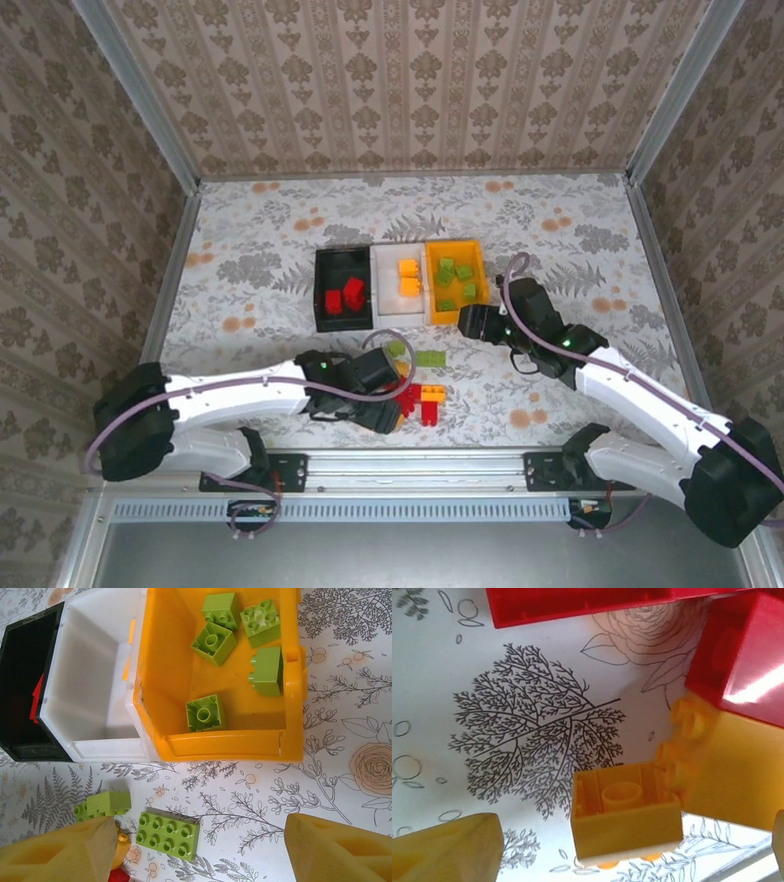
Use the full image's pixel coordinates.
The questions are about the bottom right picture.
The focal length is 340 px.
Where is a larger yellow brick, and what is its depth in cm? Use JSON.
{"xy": [759, 776], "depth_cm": 9.8}
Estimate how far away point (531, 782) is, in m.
0.12
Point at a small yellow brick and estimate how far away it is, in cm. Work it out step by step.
Position in the image: (625, 810)
Endpoints: (571, 820), (680, 805)
Span in the image = sqrt((680 - 571)**2 + (820 - 805)**2) = 110 px
True span ~ 3.1 cm
Distance = focal length * true span / span in the image = 340 * 3.1 / 110 = 9.6 cm
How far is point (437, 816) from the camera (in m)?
0.12
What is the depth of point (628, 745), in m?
0.12
